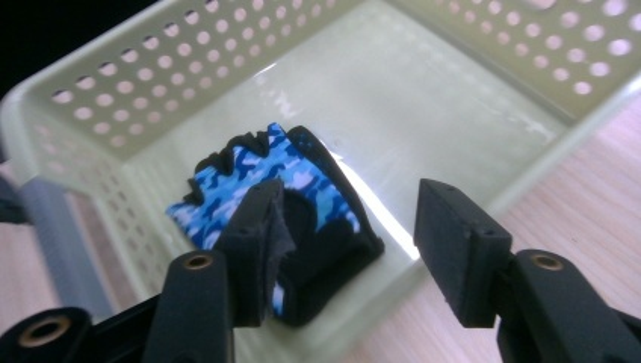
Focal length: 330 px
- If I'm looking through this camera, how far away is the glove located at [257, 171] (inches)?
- 8.1 inches
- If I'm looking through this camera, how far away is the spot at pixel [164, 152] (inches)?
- 9.8 inches
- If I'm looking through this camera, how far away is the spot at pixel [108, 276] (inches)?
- 8.5 inches
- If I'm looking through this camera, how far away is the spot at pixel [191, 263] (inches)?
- 2.7 inches
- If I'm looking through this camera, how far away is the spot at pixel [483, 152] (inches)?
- 8.5 inches
